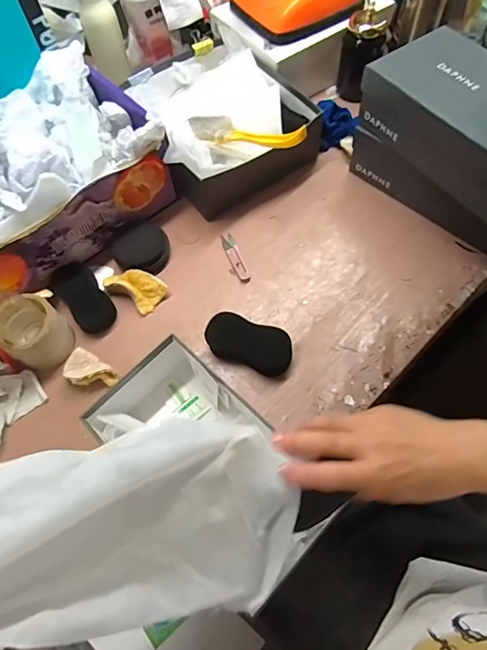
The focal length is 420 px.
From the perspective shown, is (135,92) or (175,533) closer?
(175,533)

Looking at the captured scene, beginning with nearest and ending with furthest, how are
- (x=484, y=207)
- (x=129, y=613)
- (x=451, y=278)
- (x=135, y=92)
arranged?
1. (x=129, y=613)
2. (x=484, y=207)
3. (x=451, y=278)
4. (x=135, y=92)

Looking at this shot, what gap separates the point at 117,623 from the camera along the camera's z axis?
0.925ft

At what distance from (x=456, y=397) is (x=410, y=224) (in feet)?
1.809

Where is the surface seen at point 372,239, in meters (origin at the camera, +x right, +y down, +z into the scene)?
(0.219, -0.145, 0.714)

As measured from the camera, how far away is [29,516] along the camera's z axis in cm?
26.5

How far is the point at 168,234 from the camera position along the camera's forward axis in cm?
72.8

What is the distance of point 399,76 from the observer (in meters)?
0.595

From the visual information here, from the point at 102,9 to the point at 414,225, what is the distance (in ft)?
2.212

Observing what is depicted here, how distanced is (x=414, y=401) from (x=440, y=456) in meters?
0.831

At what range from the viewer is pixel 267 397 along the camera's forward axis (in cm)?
60.3

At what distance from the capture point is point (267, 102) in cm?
80.1

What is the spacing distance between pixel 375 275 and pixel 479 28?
24.46 inches

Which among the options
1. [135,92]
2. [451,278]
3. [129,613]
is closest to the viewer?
[129,613]

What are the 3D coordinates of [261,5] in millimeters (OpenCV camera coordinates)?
(34, -597, 787)

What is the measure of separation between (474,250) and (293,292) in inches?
11.78

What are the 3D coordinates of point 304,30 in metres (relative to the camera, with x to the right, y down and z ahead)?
(0.115, -0.554, 0.792)

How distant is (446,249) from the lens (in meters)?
0.692

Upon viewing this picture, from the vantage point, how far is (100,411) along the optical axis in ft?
1.897

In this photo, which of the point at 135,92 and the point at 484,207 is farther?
the point at 135,92

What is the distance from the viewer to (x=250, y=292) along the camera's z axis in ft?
2.230

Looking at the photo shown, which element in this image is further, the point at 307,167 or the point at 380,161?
the point at 307,167

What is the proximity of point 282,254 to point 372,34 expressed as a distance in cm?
44.0
